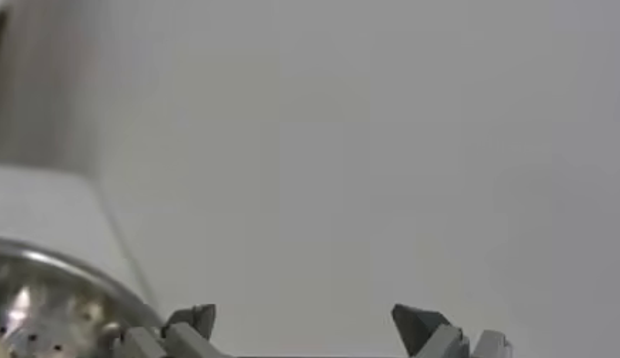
1. Which is nearer to us in this shot, the surface at column 261, row 77 or the surface at column 346, row 185? Format: JSON
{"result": "surface at column 346, row 185"}
2. Which is nearer to us in this shot, the surface at column 149, row 158 or the surface at column 610, row 242? Format: JSON
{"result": "surface at column 610, row 242"}
3. Which is nearer to us in this shot, the surface at column 491, row 105 or the surface at column 345, row 279? Format: JSON
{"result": "surface at column 491, row 105"}
4. the depth at the surface at column 288, row 138 in centimetres? Format: JSON
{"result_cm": 56.5}
